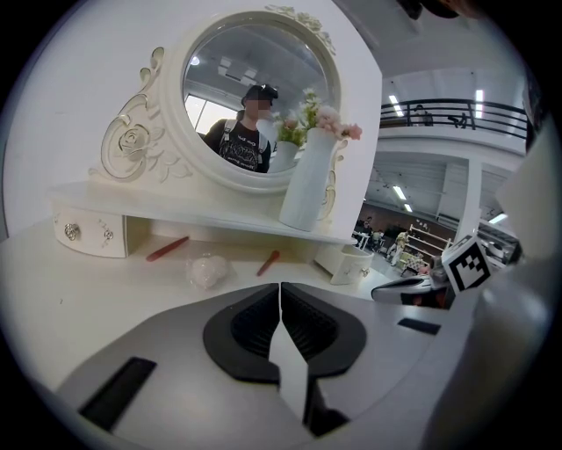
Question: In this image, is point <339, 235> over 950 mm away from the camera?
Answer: no

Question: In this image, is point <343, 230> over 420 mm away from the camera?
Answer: yes

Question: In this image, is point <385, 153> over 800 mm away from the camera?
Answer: yes

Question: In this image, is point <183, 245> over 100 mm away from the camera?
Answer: yes

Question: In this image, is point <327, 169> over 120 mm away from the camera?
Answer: yes

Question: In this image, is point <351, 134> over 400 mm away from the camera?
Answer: no

